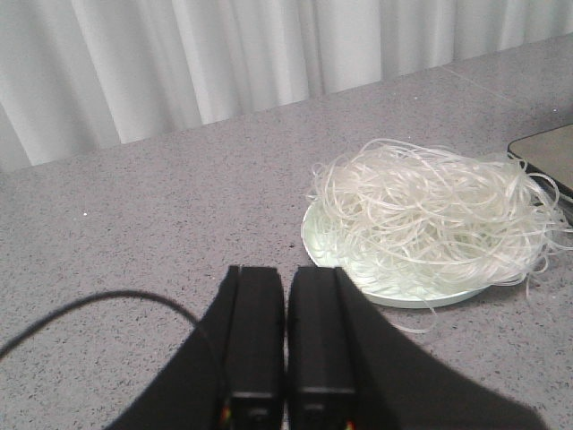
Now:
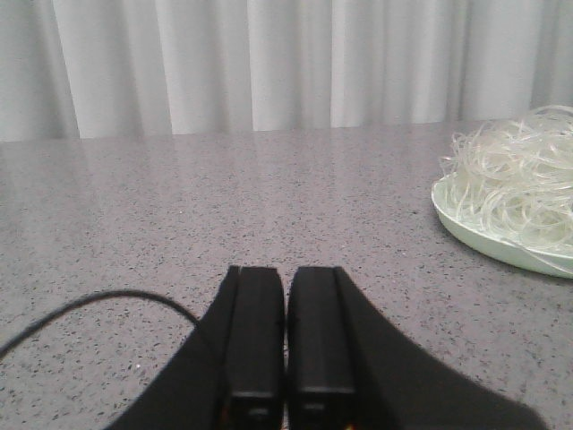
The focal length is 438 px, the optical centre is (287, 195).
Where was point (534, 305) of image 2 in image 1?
hidden
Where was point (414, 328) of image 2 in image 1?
hidden
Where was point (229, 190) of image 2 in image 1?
[111, 245]
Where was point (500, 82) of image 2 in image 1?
[354, 50]
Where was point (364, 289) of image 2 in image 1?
hidden
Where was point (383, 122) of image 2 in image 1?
[254, 104]
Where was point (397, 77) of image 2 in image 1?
[258, 59]
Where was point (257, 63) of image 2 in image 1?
[107, 70]
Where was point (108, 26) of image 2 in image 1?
out of view
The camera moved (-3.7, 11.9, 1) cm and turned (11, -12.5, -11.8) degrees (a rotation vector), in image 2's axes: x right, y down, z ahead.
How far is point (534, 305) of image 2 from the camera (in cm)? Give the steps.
Same point in image 1: hidden, so can't triangulate
Estimated depth: about 25.9 cm
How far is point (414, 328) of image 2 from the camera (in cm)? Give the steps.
Same point in image 1: hidden, so can't triangulate
Estimated depth: about 24.5 cm
